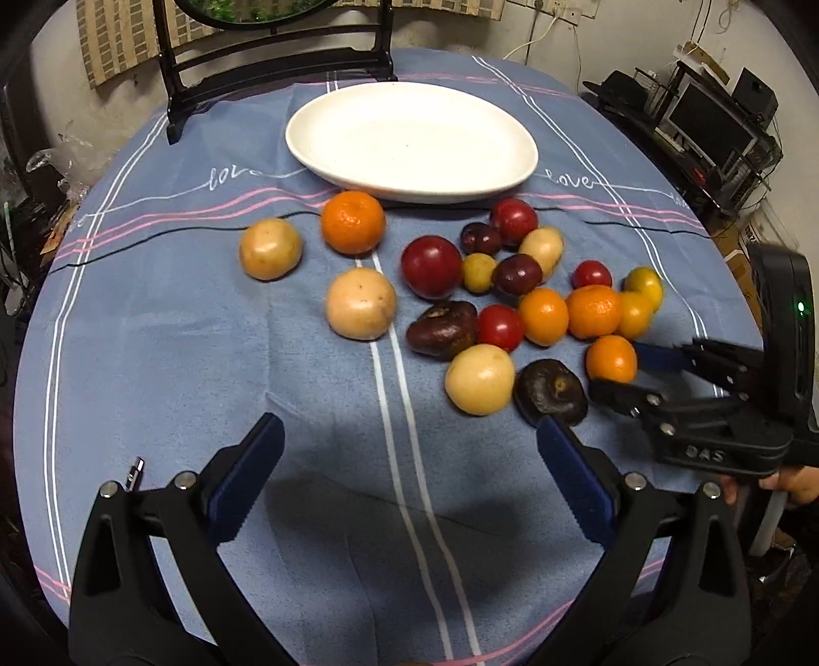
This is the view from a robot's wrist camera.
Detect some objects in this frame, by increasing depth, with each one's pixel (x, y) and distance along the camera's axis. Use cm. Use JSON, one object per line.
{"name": "pale yellow fruit", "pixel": [479, 381], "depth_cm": 15.6}
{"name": "pale yellow fruit", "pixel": [361, 304], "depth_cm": 17.5}
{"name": "small red tomato", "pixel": [500, 326], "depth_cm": 17.9}
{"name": "orange fruit", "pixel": [594, 311], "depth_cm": 18.0}
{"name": "orange fruit", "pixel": [544, 314], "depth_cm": 18.0}
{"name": "dark purple fruit", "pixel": [517, 275], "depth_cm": 18.5}
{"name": "red round fruit", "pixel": [431, 265], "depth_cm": 18.7}
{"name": "orange fruit", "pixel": [638, 310], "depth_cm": 18.8}
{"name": "pale yellow fruit", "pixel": [269, 249], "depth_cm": 18.9}
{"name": "orange fruit", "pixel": [352, 223], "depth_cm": 19.7}
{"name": "pale yellow fruit", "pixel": [545, 244], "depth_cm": 20.2}
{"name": "small yellow fruit", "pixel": [478, 268], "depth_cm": 20.3}
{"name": "small yellow fruit", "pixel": [645, 280], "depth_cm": 20.4}
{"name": "small red tomato", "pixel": [589, 272], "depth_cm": 21.1}
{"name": "red round fruit", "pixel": [514, 219], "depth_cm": 21.8}
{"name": "dark purple fruit", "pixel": [476, 237], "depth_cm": 21.9}
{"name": "white oval plate", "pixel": [410, 142], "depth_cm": 29.3}

